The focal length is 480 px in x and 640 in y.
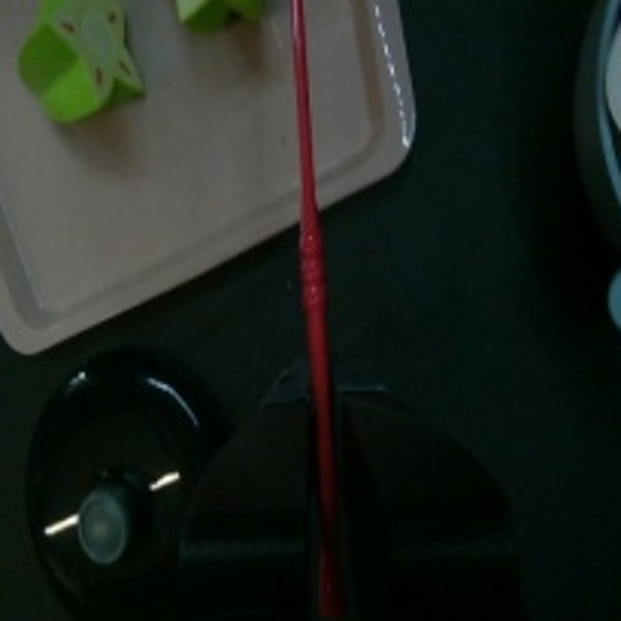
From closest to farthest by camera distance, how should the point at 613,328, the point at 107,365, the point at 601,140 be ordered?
the point at 601,140 → the point at 613,328 → the point at 107,365

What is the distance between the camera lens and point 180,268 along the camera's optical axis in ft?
0.730

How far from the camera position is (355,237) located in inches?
8.52

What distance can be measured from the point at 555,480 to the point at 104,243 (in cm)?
22.4

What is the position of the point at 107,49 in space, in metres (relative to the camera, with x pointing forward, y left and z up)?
(0.210, 0.091, 0.087)

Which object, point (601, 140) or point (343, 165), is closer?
point (601, 140)

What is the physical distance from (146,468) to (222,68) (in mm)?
146

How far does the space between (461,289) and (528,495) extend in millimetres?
73

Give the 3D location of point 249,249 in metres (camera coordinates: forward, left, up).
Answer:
(0.224, 0.029, 0.021)

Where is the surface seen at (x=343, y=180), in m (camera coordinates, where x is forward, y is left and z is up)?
(0.210, -0.014, 0.043)

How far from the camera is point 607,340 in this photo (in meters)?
0.202

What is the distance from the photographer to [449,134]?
21.1 centimetres

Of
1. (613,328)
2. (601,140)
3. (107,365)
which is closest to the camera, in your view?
(601,140)

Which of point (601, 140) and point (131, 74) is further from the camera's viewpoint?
point (131, 74)

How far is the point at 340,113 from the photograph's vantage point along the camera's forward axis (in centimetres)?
21.6

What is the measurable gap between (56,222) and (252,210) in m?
0.103

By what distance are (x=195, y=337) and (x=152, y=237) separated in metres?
0.042

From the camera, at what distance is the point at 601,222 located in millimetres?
166

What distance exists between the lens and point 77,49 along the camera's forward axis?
20.0cm

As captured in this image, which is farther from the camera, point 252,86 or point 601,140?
point 252,86

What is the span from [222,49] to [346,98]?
6.2 cm

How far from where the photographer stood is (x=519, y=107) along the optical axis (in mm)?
207

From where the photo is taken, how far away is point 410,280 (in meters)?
0.213
